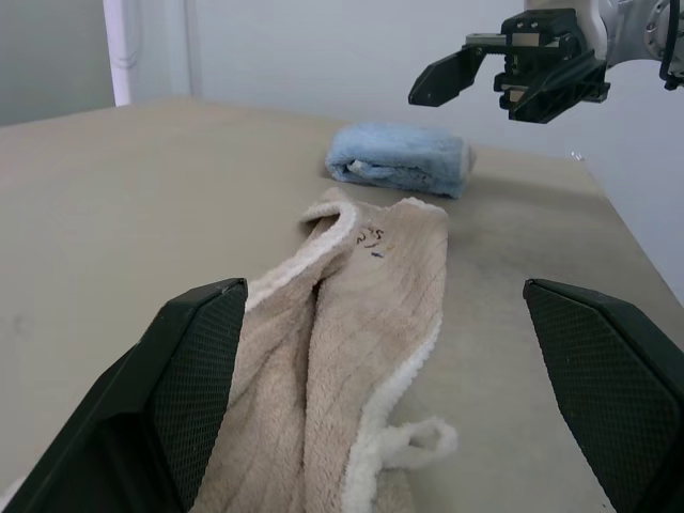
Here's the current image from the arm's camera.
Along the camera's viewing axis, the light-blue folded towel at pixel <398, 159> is 43.3 cm out.
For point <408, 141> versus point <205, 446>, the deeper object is point <408, 141>.
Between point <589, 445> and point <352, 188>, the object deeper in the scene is point <352, 188>.
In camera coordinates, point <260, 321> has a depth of 21.8 cm.
